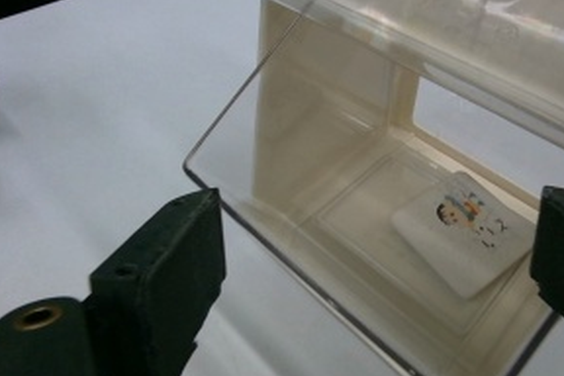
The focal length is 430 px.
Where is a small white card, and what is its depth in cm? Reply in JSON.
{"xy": [461, 234], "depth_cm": 23.2}
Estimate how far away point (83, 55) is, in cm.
34.1
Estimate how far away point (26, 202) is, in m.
0.244
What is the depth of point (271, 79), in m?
0.178
